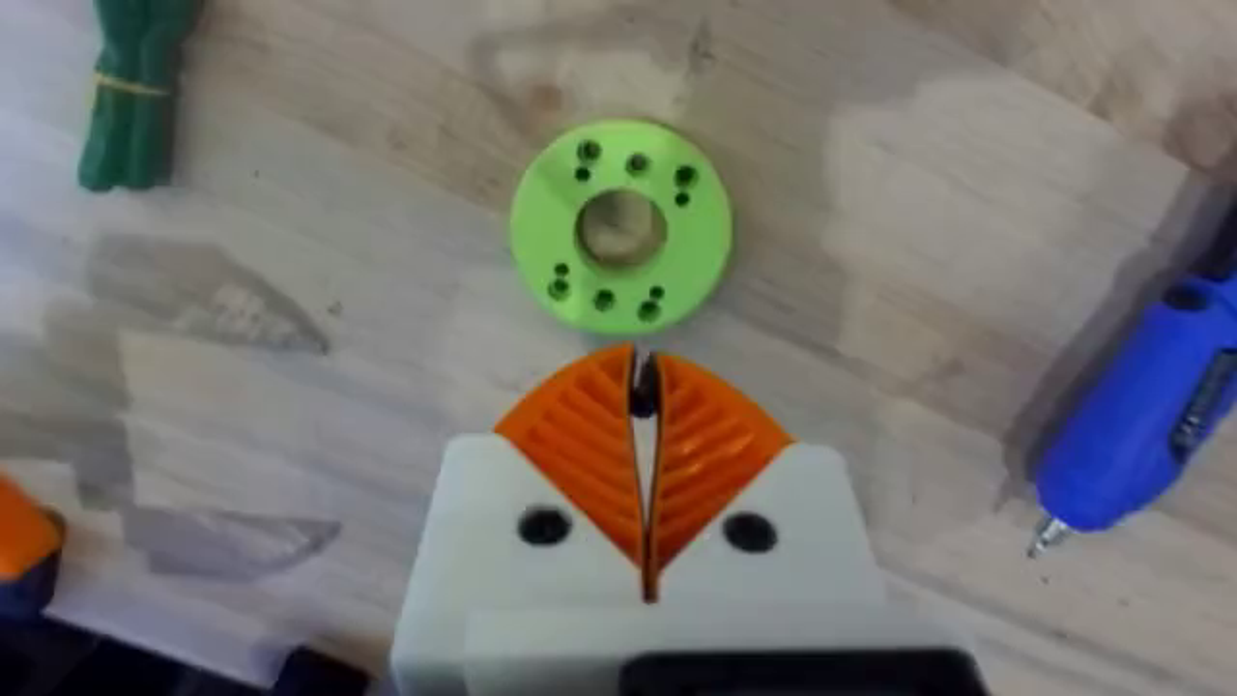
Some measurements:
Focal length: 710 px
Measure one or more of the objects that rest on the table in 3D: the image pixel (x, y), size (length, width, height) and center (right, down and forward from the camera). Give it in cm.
- green ring: [654, 161], [8.6, 8.4, 2.1], [0.2, -4.9, 29.0] cm

